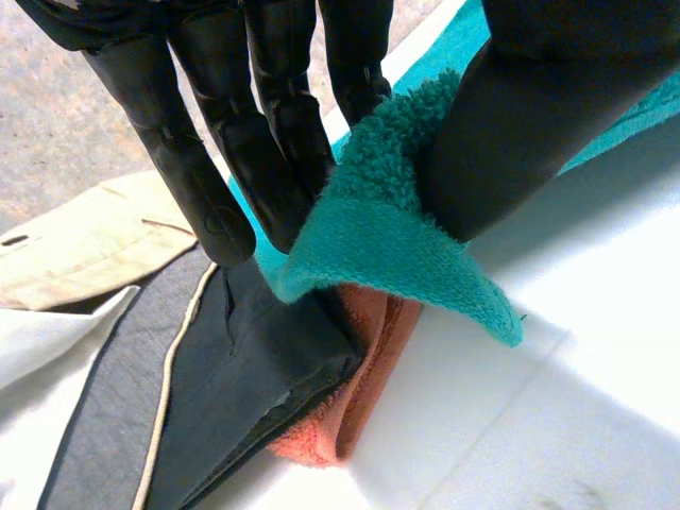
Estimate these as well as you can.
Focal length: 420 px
- How far does the camera sit from pixel <458, 338>?
- 15.8cm, roughly.
- Tell me the distance from the viewpoint to pixel <47, 77>.
- The camera is 46.9cm from pixel <47, 77>.
- Please report the distance between the lens and pixel <454, 435>.
- Around 13.7cm.
- How far into the scene is pixel <149, 481>, counting from the camera?
- Around 15.3cm.
